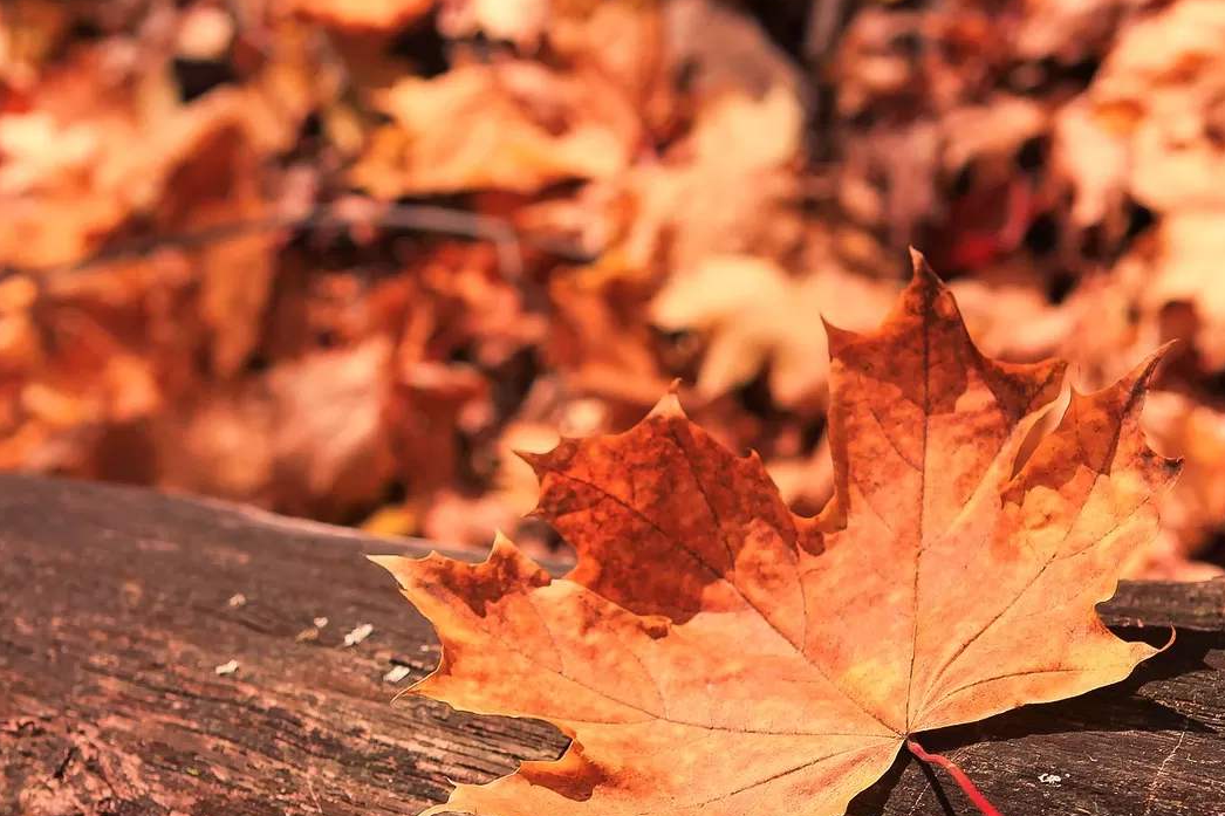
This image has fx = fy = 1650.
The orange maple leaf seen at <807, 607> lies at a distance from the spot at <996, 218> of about eight inches.
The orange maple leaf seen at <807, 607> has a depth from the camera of nine inches.
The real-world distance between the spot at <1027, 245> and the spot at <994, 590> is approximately eight inches.
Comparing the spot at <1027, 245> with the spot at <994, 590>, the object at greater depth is the spot at <1027, 245>.
